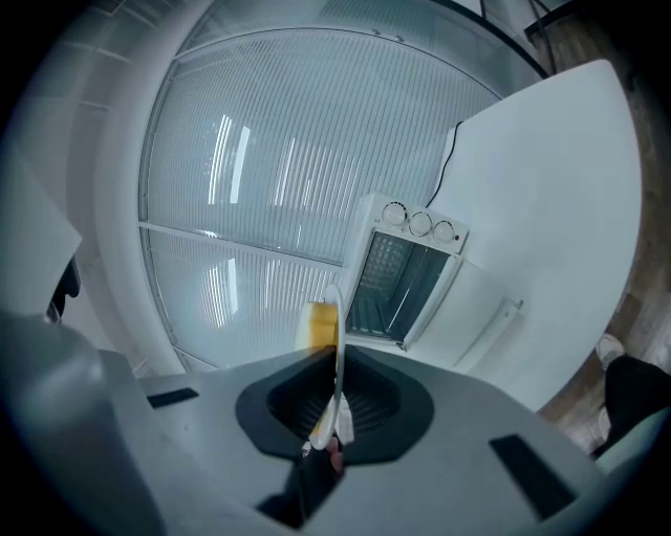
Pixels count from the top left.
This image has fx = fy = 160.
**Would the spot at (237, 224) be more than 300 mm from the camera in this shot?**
Yes

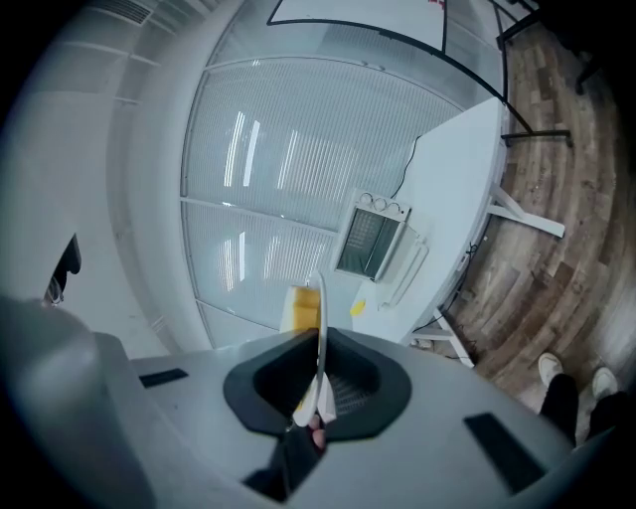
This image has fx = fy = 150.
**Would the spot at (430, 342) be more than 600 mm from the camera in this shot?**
Yes

